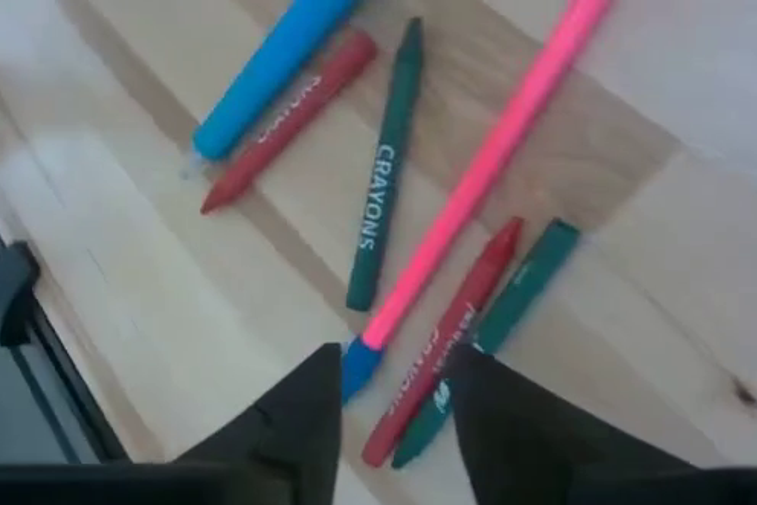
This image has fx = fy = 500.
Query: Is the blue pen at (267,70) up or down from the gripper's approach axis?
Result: Up.
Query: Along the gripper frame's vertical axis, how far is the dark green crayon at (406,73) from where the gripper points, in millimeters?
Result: Up: 61 mm.
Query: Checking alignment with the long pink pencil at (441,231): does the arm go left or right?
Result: Right.
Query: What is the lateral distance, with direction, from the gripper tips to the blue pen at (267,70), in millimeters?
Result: Left: 37 mm.
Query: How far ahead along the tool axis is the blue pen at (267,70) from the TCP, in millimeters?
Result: 82 mm.
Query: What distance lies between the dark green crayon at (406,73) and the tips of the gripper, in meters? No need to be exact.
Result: 0.09 m.
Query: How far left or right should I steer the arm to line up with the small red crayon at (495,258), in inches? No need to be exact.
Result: Right: 1 in.
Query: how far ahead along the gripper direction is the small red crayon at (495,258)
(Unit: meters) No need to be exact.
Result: 0.03 m.
